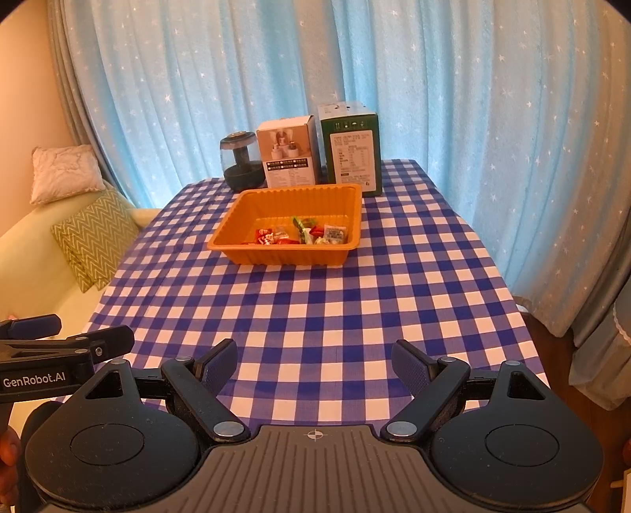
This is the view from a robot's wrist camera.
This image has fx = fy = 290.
Give the depth of the spot at x=357, y=83 relative to the camera.
Answer:
82.1 cm
Please determine whether the spot at x=295, y=349 is closer to the camera than the spot at x=259, y=294. Return a boolean.
Answer:
true
I want to know how far the spot at x=140, y=313 is from the spot at x=256, y=29.
Answer:
91.9 cm
What depth would a depth sensor at the camera report for the spot at x=469, y=480?
Answer:
3.8 cm
From the camera, how far is the spot at x=256, y=29?
Answer:
71.2 cm
Quick one: depth of the spot at x=140, y=313?
Answer:
49.2 cm
Tell me how far into the scene the spot at x=480, y=208 sits, measured from the camera.
Answer:
91.9 cm
